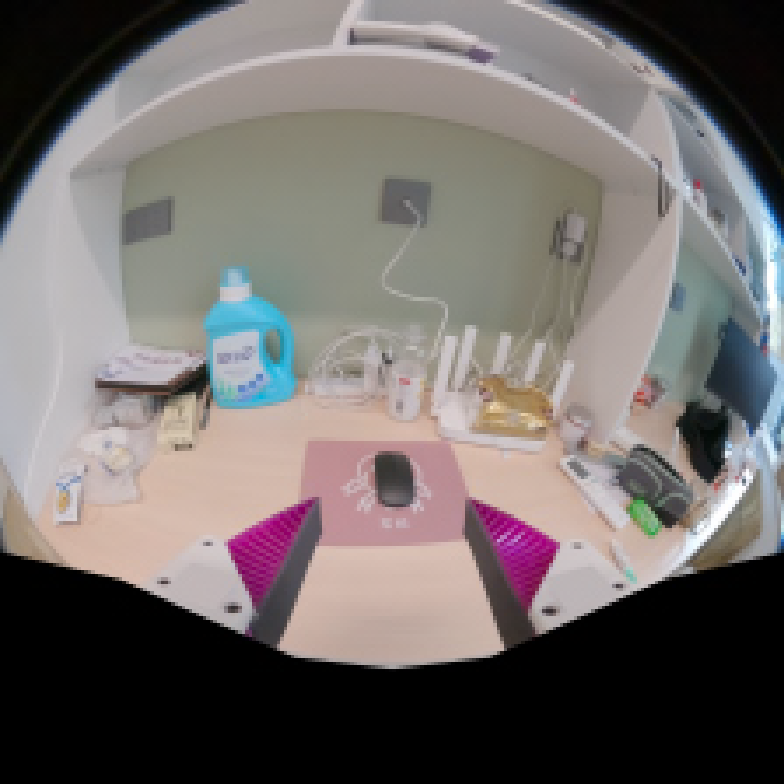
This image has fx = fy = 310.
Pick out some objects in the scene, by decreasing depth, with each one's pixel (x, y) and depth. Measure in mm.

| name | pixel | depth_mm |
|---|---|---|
| white wifi router | [456, 411] | 596 |
| clear plastic bottle | [407, 379] | 546 |
| blue detergent bottle | [239, 372] | 533 |
| gold package | [526, 411] | 527 |
| gold package | [180, 411] | 493 |
| white remote control | [582, 477] | 475 |
| pink mouse pad | [337, 474] | 471 |
| black computer mouse | [393, 474] | 457 |

